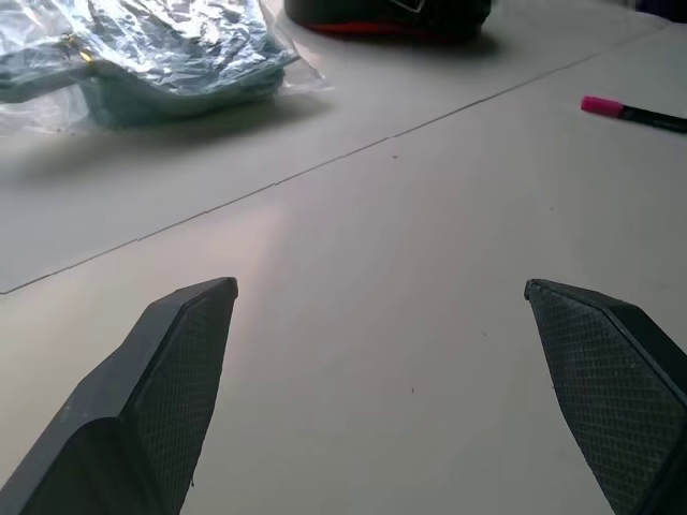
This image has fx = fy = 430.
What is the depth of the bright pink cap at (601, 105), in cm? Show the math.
Real size ≈ 3.1 cm
Opposite edges: (582, 102), (621, 110)
Size in pixels = √((621 - 582)² + (110 - 102)²) = 40 px
Distance from the camera = focal length · real size / size in pixels = 430 · 3.1 / 40 = 33.3 cm
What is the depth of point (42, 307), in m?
0.187
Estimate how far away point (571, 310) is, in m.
0.084
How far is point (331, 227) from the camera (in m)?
0.238
